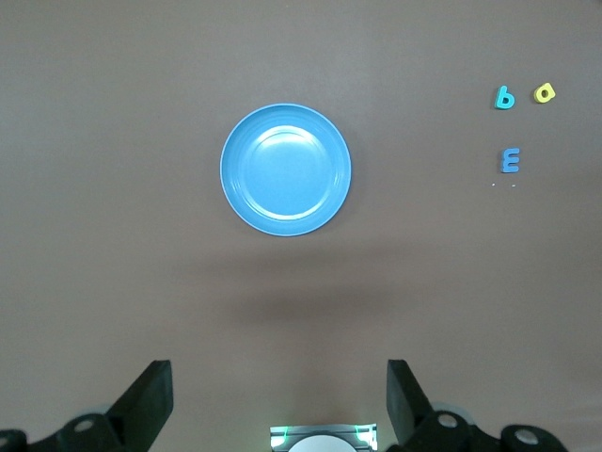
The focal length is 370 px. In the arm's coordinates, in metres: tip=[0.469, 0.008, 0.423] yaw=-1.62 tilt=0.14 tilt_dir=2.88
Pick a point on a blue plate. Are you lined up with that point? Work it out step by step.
Blue plate: at (285, 169)
Spot straight below the gripper: (305, 209)
Error right in the image ≈ -0.029 m
Error up in the image ≈ 0.062 m
Image right, in the arm's axes = (cos(yaw), sin(yaw)) = (cos(-1.62), sin(-1.62)) = (-0.049, -0.999)
Image up, in the arm's axes = (-sin(yaw), cos(yaw)) = (0.999, -0.049)
Move = error right × image right + error up × image up = -0.029 × (-0.049, -0.999) + 0.062 × (0.999, -0.049) = (0.063, 0.026) m
New position = tip + move = (0.469, 0.008) + (0.063, 0.026) = (0.532, 0.034) m
Length of the move = √(0.063² + 0.026²) = 0.068 m
Lined up (within 0.02 m)? 0.068 ≥ 0.02, so no
